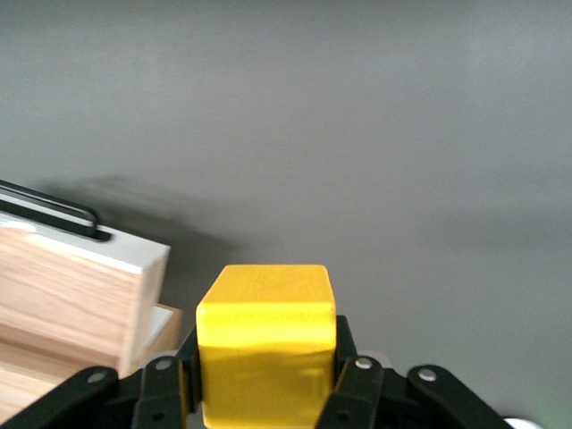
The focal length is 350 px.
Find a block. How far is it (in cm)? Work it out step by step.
Location: (266, 316)
Edge pixels: (199, 347), (334, 347)
Size in pixels = 334 - 199 = 135 px
Physical size ~ 4.9 cm
Distance from the camera = focal length * physical size / size in pixels = 350 * 4.9 / 135 = 12.7 cm
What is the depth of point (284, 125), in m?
0.508
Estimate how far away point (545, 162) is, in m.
0.493
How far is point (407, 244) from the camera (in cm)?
55.2
